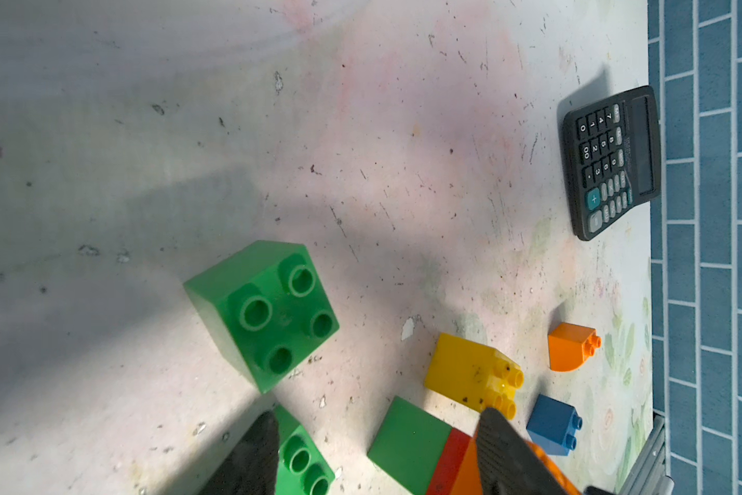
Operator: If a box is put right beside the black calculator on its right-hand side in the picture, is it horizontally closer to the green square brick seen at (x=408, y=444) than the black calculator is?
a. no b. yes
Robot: a. no
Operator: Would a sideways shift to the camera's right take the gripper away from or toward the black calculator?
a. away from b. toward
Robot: b. toward
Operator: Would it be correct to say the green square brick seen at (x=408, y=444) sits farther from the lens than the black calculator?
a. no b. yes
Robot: a. no
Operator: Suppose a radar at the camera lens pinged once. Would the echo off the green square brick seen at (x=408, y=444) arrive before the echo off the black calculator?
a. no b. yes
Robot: b. yes
